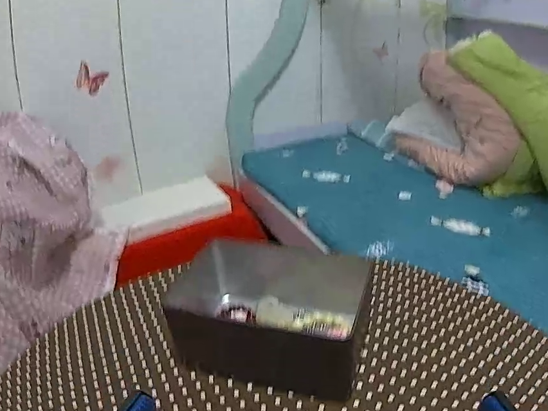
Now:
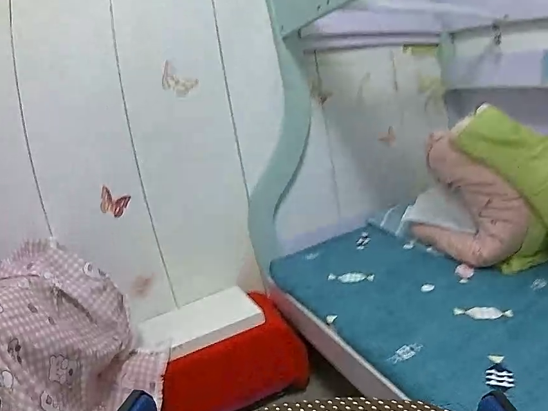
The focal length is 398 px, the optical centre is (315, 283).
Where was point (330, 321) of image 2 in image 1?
[300, 214]
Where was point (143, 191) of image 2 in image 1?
[122, 71]
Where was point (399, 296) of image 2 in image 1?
[374, 200]
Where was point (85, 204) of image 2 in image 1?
[60, 79]
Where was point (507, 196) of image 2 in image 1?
[499, 119]
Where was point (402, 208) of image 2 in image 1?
[387, 118]
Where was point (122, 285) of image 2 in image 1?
[88, 162]
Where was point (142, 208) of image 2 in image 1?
[119, 88]
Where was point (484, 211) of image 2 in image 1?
[472, 130]
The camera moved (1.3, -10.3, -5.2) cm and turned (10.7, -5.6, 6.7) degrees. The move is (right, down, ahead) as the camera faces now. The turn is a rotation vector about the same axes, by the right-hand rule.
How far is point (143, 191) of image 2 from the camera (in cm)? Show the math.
Same point in image 1: (122, 71)
Lens distortion: too large to triangulate
Depth ≈ 137.2 cm
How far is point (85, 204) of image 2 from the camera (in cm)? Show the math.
Same point in image 1: (60, 79)
Lens distortion: too large to triangulate
Depth ≈ 128.0 cm
